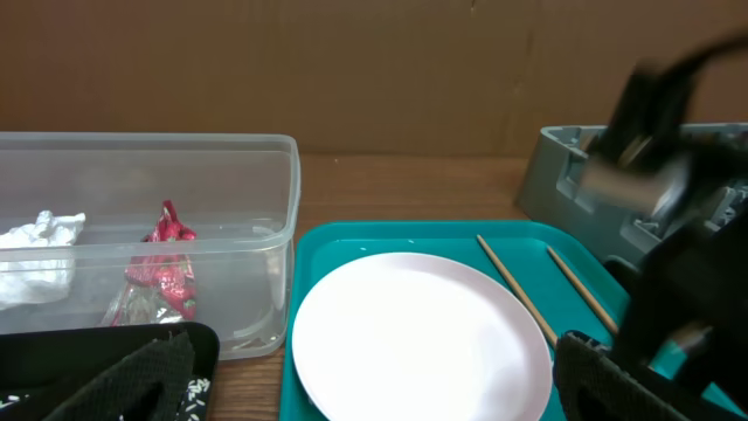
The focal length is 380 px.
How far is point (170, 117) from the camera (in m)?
0.564
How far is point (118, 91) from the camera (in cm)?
53.8
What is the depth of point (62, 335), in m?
0.239
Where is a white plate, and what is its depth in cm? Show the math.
Pixel: (418, 346)
Endpoints: (292, 336), (542, 336)
Apparent size = 542 - 292 = 250 px
Real size: about 18.6 cm
Distance = focal length * real size / apparent size = 380 * 18.6 / 250 = 28.3 cm
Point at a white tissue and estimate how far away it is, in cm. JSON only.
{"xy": [35, 280], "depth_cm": 21.6}
